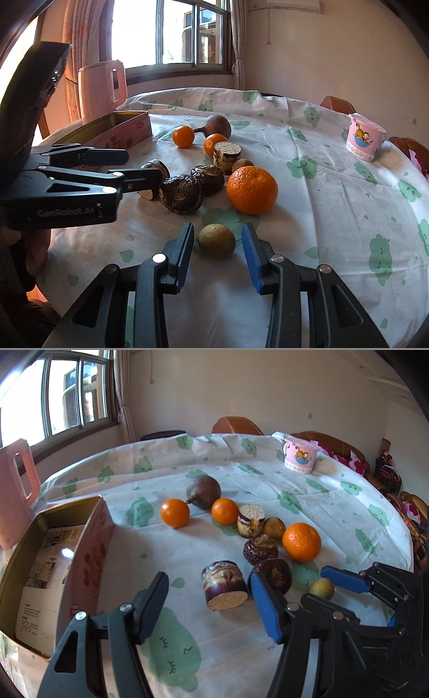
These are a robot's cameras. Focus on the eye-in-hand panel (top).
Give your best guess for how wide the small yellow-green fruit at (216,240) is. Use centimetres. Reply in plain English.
The width across the small yellow-green fruit at (216,240) works out to 2.6 cm.

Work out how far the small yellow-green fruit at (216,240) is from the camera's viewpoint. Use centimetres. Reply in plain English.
The depth of the small yellow-green fruit at (216,240) is 10.2 cm.

